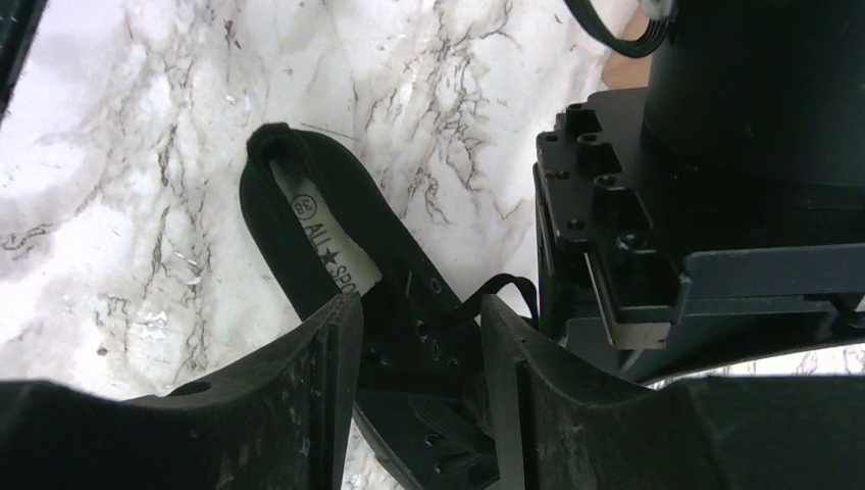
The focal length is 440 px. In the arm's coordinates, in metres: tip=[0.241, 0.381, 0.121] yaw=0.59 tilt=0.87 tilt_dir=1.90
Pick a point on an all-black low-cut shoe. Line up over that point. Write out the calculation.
All-black low-cut shoe: at (338, 245)
Going straight down, the gripper lands at: (381, 279)
Offset right in the image ~ -0.019 m
Offset up in the image ~ 0.017 m
Image right, in the arm's axes = (cos(yaw), sin(yaw)) = (cos(0.59), sin(0.59)) = (0.831, 0.556)
Image up, in the arm's axes = (-sin(yaw), cos(yaw)) = (-0.556, 0.831)
Move = offset right * image right + offset up * image up = -0.019 * (0.831, 0.556) + 0.017 * (-0.556, 0.831) = (-0.025, 0.004) m
New position = tip + move = (0.241, 0.381) + (-0.025, 0.004) = (0.216, 0.385) m
Distance to move = sqrt((-0.025)**2 + 0.004**2) = 0.025 m
Lined up before the move (within 0.02 m)? 0.025 >= 0.02, so no
